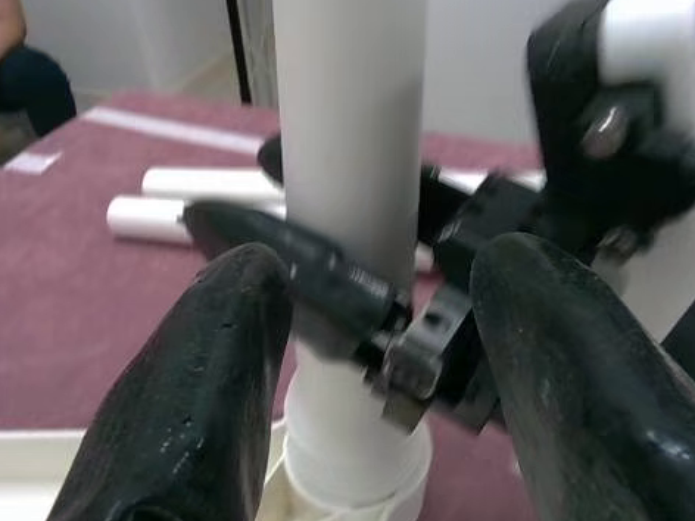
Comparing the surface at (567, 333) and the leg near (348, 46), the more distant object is the leg near (348, 46).
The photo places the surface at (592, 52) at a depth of 11.4 cm.
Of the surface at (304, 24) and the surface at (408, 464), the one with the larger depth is the surface at (408, 464).
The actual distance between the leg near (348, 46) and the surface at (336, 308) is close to 6.4 cm.
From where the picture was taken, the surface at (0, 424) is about 33.0 cm away.
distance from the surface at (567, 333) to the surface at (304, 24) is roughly 10.4 cm
